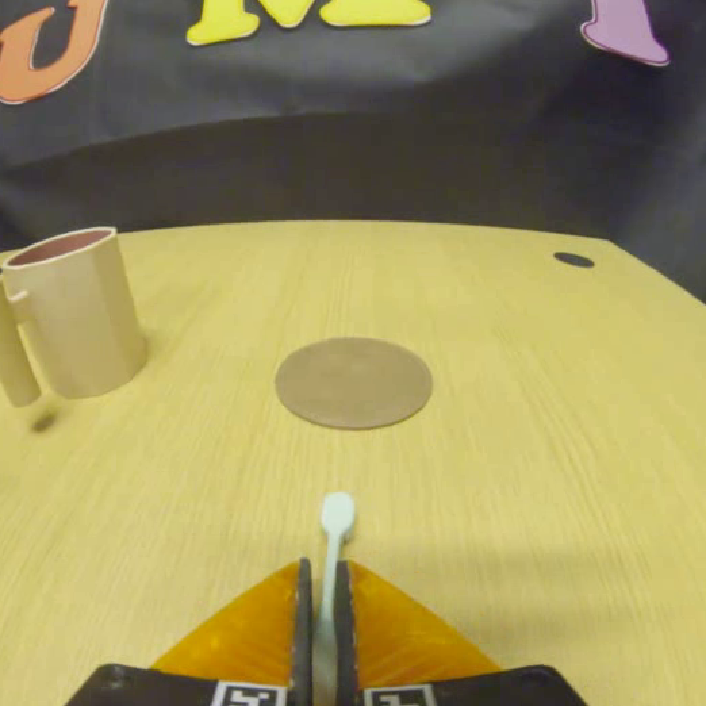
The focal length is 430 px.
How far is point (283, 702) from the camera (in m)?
0.064
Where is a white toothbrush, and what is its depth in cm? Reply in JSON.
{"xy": [334, 536], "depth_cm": 17.3}
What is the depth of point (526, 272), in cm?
43.9
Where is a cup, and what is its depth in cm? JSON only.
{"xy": [68, 313], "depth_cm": 23.3}
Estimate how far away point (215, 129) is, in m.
0.514
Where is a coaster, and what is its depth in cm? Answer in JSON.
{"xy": [353, 383], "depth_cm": 27.4}
